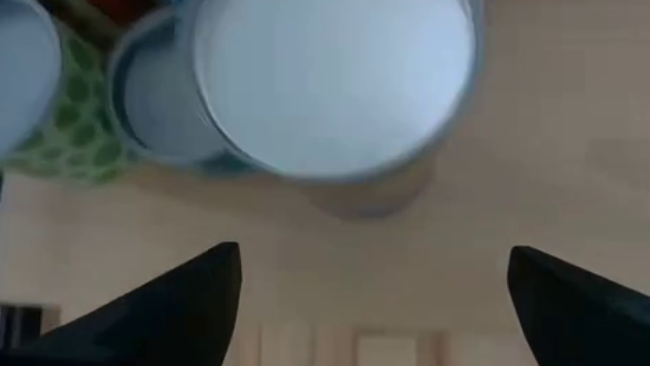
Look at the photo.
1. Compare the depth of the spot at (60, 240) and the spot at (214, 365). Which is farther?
spot at (60, 240)
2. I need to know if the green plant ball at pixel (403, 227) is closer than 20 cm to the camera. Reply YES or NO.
Not in frame
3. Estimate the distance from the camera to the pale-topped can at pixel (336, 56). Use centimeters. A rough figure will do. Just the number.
10
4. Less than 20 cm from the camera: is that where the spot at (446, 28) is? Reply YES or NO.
YES
